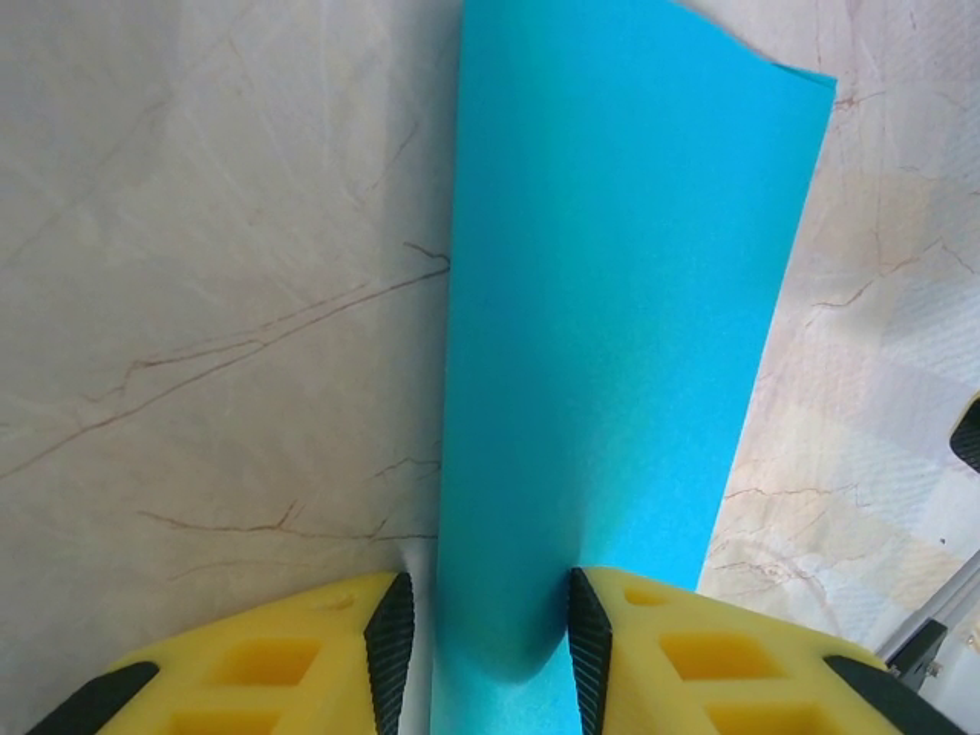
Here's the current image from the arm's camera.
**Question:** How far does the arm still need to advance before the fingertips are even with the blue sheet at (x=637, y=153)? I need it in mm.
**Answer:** 21 mm

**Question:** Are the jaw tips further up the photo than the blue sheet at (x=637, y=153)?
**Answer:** no

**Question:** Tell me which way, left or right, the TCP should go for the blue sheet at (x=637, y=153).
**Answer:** right

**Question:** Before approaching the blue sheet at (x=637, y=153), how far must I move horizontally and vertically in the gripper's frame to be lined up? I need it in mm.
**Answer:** 21 mm right and 63 mm up

